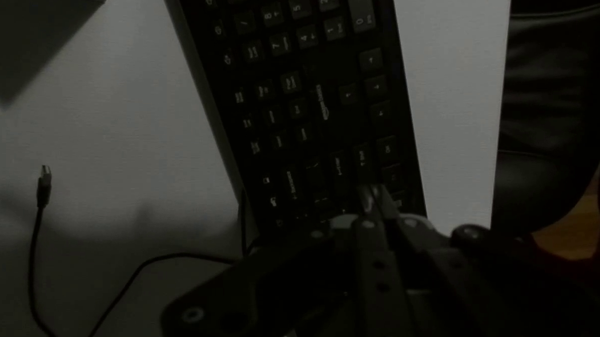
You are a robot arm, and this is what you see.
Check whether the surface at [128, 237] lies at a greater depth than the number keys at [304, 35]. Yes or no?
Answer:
yes
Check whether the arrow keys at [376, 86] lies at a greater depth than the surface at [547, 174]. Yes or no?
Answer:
no
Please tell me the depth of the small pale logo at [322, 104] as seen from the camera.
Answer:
Maybe 268 mm.
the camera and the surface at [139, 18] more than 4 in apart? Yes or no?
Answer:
yes
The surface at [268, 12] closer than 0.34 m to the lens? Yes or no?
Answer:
yes
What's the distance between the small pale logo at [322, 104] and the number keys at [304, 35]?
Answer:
Approximately 49 mm.
